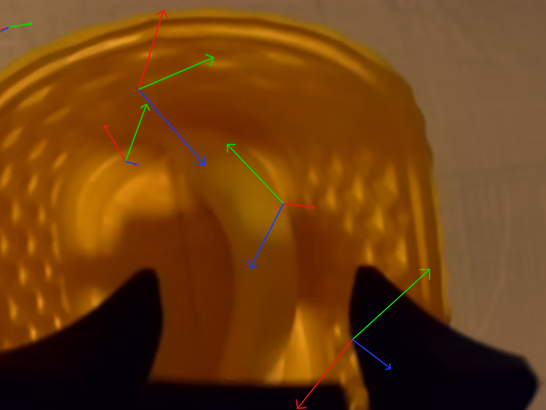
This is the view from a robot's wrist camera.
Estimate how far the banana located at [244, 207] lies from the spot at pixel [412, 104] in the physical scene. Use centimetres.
10.5
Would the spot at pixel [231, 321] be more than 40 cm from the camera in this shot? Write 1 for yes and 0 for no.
0
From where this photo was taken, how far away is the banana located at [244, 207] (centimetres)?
22.2
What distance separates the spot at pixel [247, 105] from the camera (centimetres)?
19.5
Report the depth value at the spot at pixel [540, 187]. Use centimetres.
27.8
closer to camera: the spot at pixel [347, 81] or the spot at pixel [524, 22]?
spot at pixel [347, 81]
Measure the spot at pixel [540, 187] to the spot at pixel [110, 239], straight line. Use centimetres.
30.0
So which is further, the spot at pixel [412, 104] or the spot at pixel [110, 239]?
spot at pixel [110, 239]
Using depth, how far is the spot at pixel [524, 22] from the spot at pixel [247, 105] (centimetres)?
26.6
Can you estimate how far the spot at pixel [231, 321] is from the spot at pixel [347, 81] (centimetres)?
13.8
